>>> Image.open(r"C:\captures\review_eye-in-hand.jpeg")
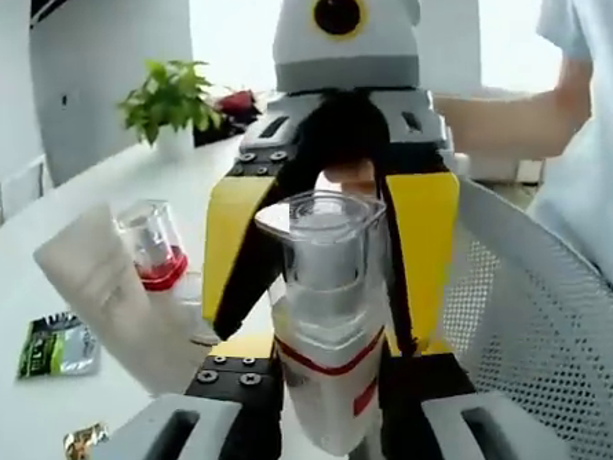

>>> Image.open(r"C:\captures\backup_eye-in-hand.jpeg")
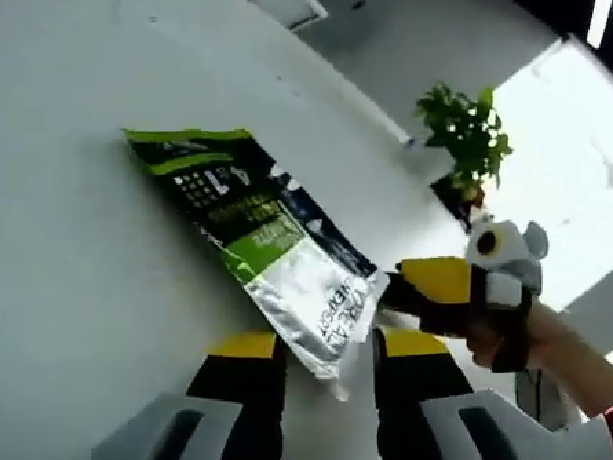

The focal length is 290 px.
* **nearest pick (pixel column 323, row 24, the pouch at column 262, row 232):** the pouch at column 262, row 232
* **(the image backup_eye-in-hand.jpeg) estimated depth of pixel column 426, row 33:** 1932 millimeters
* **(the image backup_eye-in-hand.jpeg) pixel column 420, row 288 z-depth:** 161 millimeters
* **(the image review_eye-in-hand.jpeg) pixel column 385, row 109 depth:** 118 millimeters
